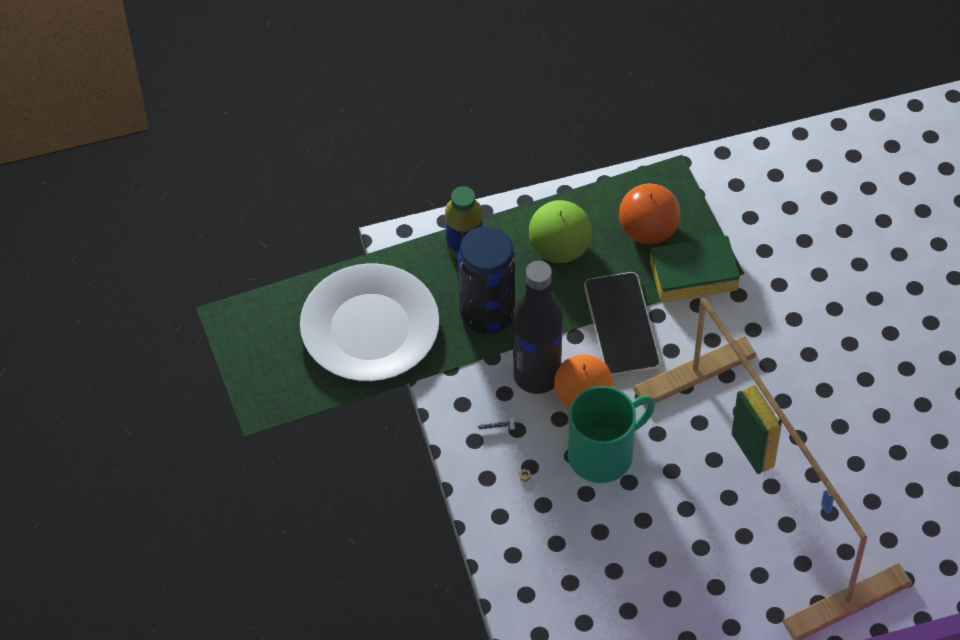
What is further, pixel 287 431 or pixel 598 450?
pixel 287 431

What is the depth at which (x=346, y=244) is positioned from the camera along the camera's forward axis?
164.91 inches

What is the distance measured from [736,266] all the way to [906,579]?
1.538ft

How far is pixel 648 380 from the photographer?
3066 mm

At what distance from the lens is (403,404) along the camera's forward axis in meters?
4.02

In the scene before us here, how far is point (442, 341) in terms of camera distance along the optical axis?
311.3 centimetres

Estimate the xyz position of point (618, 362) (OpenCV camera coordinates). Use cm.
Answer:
(17.4, 5.3, 308.4)

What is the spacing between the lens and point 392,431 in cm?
399.0

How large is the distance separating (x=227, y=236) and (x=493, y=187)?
0.47 meters

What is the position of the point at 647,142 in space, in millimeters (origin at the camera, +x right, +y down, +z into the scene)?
(292, -310, 4297)

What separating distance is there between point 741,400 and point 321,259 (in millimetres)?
1417

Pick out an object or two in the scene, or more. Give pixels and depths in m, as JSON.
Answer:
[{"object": "mug", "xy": [604, 432], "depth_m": 3.036}]

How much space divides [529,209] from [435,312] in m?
0.21

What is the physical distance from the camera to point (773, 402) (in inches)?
112.60

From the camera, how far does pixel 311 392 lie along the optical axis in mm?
3075

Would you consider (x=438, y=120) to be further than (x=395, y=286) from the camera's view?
Yes

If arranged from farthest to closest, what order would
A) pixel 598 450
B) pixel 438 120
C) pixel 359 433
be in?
pixel 438 120
pixel 359 433
pixel 598 450

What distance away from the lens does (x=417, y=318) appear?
3121 millimetres
